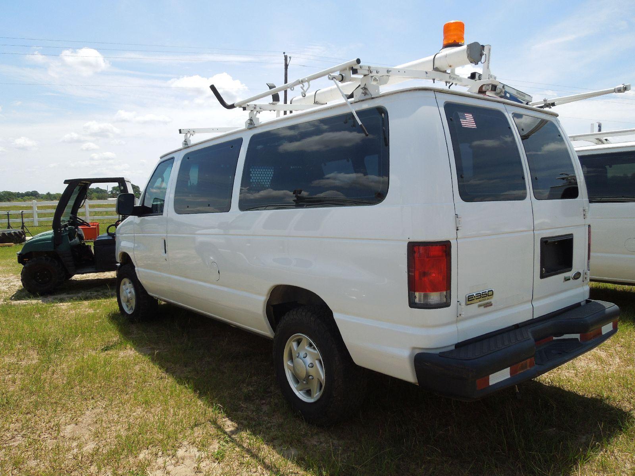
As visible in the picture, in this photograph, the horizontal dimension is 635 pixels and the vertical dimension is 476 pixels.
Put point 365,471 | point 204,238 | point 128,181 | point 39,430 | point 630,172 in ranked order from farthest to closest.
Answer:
point 128,181
point 630,172
point 204,238
point 39,430
point 365,471

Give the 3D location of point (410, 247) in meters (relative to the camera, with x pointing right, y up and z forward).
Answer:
(0.50, -0.05, 2.45)

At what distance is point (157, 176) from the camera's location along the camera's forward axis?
531 cm

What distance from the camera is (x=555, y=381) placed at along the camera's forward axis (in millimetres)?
3791

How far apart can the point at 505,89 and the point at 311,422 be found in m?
2.73

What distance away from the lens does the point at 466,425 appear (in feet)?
10.3

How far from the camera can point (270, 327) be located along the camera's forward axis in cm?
362

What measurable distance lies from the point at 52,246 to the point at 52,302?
0.98m

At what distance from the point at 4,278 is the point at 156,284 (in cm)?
622

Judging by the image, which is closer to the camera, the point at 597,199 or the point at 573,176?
the point at 573,176

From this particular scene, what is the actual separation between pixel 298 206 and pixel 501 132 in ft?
4.70

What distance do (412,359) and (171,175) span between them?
3.51 m

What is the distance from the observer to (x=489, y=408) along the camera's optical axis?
3.36 meters

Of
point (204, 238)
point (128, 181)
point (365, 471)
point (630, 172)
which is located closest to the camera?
point (365, 471)

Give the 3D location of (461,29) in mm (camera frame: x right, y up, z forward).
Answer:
(1137, 1644, 3611)

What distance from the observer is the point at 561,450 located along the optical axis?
2.79 m

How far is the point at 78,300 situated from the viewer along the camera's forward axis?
741 cm

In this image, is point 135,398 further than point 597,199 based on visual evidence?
No

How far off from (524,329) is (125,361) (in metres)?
3.62

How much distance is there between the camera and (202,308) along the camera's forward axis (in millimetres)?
4465

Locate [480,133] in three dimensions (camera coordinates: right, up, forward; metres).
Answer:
(1.03, 0.66, 2.87)

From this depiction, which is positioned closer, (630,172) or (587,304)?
(587,304)

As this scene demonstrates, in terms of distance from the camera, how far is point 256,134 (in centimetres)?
375
